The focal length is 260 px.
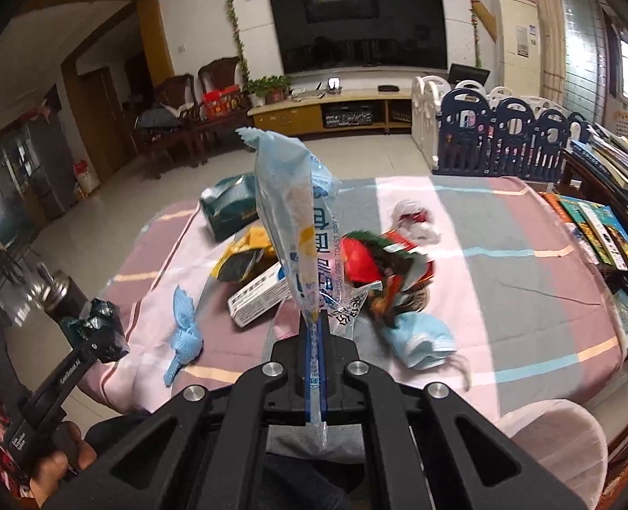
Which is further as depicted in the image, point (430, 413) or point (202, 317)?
point (202, 317)

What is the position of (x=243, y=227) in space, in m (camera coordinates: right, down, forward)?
(-0.136, -0.054, 0.481)

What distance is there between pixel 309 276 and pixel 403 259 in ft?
0.726

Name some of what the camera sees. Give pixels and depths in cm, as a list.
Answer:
- white crumpled wrapper [415,222]: 36.7 cm
- white box [260,295]: 32.0 cm
- blue scrap [185,329]: 29.9 cm
- blue face mask [423,341]: 23.0 cm
- yellow wrapper [243,253]: 33.7 cm

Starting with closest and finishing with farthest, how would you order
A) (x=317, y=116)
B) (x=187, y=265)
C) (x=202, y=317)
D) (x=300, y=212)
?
(x=300, y=212) < (x=202, y=317) < (x=187, y=265) < (x=317, y=116)

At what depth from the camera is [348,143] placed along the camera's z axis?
81.30 inches

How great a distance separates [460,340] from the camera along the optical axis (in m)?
0.264

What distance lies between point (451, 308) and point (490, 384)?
0.116 m

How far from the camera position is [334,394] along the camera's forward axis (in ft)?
0.237

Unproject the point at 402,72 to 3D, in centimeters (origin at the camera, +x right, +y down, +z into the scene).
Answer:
(87.8, -183.0, 198.7)

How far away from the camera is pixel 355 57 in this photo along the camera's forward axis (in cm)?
191.6

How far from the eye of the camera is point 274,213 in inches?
3.62

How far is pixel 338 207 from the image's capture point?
50.1 cm

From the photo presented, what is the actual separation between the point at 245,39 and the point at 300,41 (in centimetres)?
57.4

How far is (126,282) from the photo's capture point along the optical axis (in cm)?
43.3

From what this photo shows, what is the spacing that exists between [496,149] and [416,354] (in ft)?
5.517

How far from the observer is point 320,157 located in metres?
1.924

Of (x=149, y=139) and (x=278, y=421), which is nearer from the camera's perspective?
(x=278, y=421)
